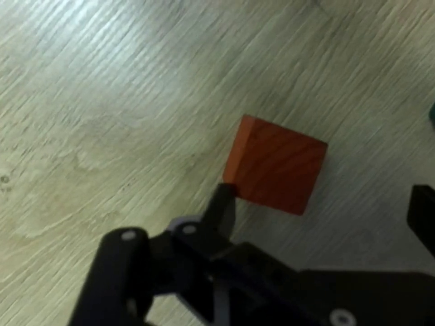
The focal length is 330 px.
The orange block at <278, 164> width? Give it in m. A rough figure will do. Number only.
0.04

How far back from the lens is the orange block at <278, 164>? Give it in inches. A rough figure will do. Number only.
6

